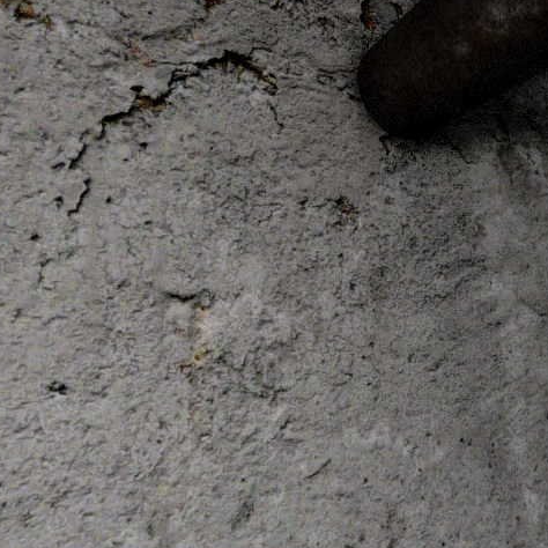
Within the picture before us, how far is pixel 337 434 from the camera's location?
1713mm

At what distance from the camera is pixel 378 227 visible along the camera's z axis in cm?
194

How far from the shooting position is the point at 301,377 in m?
1.66

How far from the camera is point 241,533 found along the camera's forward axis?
1.49m

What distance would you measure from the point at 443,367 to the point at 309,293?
2.84 feet

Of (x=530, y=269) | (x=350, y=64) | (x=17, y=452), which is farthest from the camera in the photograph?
(x=530, y=269)

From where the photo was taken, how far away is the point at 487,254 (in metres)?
2.27

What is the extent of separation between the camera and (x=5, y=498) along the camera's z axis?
117cm

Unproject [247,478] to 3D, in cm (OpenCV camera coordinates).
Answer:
(-11, 79, 152)

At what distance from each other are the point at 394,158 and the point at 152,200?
1344 mm

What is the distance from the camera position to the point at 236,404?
5.01ft

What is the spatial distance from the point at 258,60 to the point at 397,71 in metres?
0.67

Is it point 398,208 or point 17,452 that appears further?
point 398,208

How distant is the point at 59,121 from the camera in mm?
1324

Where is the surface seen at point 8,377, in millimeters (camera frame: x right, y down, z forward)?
(-880, 339, 1200)

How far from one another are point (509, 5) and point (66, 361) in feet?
6.62

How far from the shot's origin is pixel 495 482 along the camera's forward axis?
209 cm

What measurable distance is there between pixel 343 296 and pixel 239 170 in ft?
2.52

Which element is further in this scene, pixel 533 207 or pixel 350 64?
pixel 533 207

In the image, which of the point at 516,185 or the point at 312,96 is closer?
the point at 312,96

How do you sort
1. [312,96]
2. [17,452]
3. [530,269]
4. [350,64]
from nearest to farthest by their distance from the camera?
[17,452] < [312,96] < [350,64] < [530,269]

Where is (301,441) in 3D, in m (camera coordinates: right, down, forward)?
(0.11, 0.70, 1.64)

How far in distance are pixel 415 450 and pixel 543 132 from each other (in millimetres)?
2355
